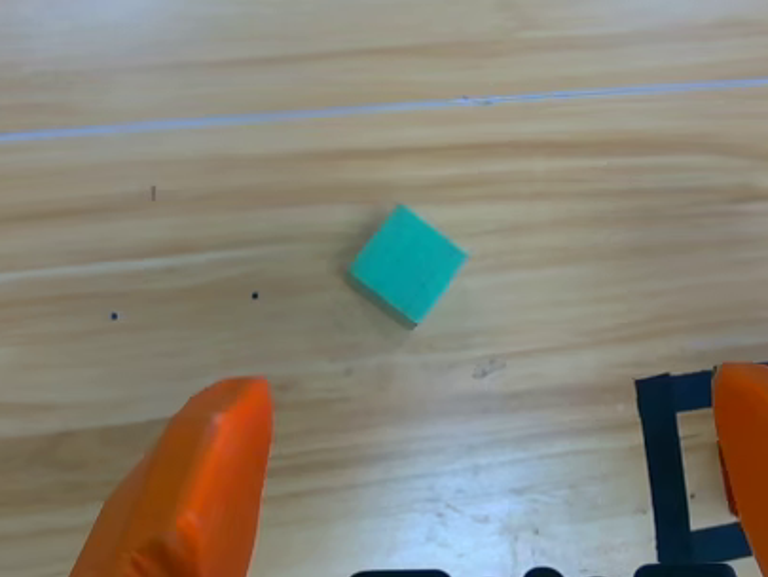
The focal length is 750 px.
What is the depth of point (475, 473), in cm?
38.1
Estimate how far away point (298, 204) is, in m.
0.375
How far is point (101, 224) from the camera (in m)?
0.362
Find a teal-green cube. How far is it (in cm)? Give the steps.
Location: (408, 264)
Edges: (376, 304), (435, 227)
Span in pixels = sqrt((435 - 376)^2 + (304 - 227)^2) = 97 px
Physical span ≈ 4.4 cm
Depth = focal length * physical span / span in pixels = 750 * 4.4 / 97 = 34.0 cm
